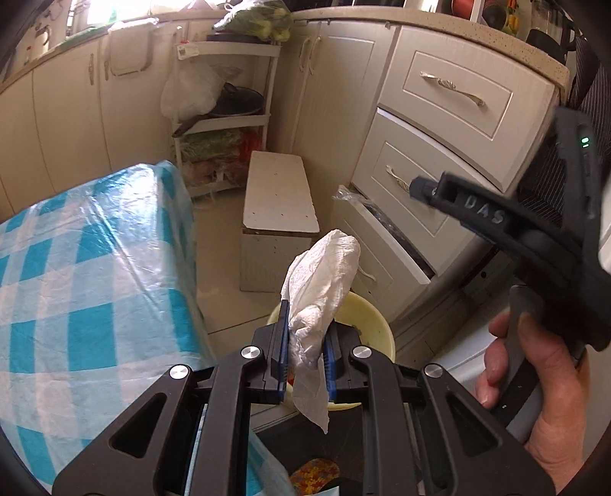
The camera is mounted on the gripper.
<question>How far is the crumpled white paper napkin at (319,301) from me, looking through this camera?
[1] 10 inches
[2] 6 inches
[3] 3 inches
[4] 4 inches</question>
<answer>[4] 4 inches</answer>
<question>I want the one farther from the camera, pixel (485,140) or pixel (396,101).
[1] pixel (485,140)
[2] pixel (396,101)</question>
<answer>[2] pixel (396,101)</answer>
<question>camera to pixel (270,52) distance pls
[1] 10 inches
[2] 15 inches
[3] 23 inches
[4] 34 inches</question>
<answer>[3] 23 inches</answer>
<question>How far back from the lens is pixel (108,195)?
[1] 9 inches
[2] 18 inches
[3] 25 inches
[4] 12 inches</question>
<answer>[1] 9 inches</answer>
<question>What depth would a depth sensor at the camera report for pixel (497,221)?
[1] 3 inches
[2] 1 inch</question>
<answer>[1] 3 inches</answer>
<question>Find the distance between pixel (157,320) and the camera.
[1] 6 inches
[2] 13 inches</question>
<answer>[1] 6 inches</answer>
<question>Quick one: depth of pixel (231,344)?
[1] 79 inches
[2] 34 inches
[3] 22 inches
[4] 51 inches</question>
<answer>[3] 22 inches</answer>
